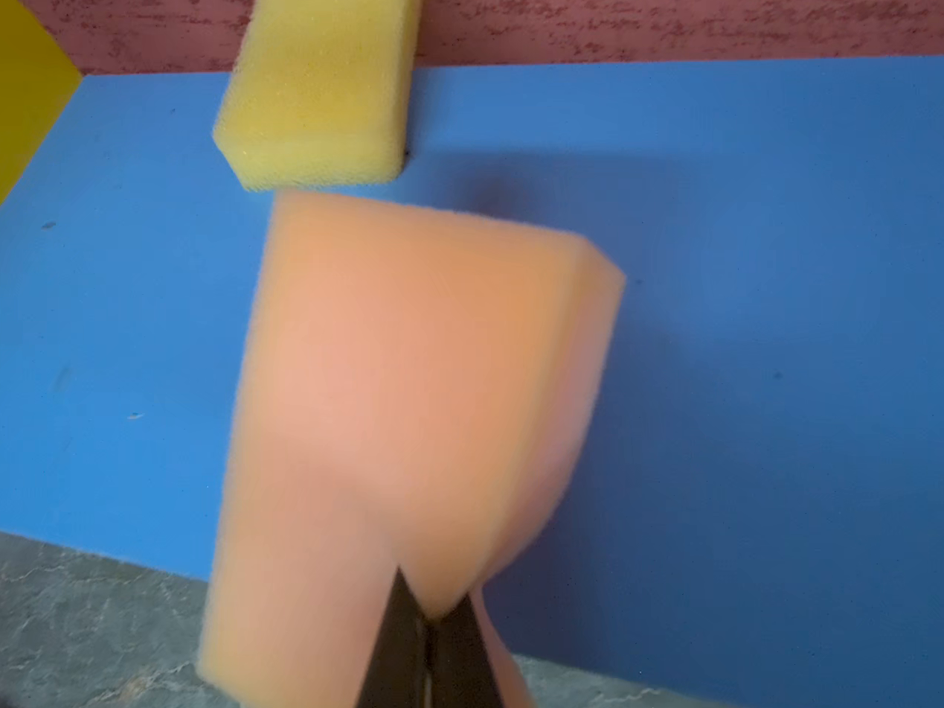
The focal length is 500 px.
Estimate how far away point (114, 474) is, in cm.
15.9
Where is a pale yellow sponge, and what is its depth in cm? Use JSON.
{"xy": [311, 126], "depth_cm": 18.5}
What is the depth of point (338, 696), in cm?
8.3
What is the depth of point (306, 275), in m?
0.089
